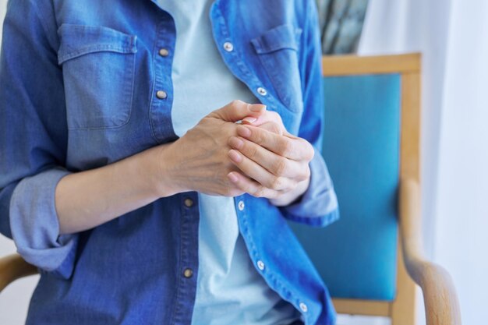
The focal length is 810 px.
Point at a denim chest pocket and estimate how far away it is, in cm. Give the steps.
Pixel: (97, 75)
Opposite edges: (92, 26), (102, 128)
Size in pixels = sqrt((102 - 92)**2 + (128 - 26)**2) = 102 px
Actual size ~ 13.5 cm
Distance = focal length * actual size / size in pixels = 810 * 13.5 / 102 = 107.2 cm
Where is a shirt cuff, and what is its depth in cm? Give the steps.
Pixel: (41, 224)
Opposite edges: (30, 177), (52, 272)
Size in pixels = sqrt((52 - 30)**2 + (272 - 177)**2) = 98 px
Actual size ~ 13.0 cm
Distance = focal length * actual size / size in pixels = 810 * 13.0 / 98 = 107.4 cm
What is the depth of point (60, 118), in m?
1.120
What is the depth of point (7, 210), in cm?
109.1
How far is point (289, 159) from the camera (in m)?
0.994
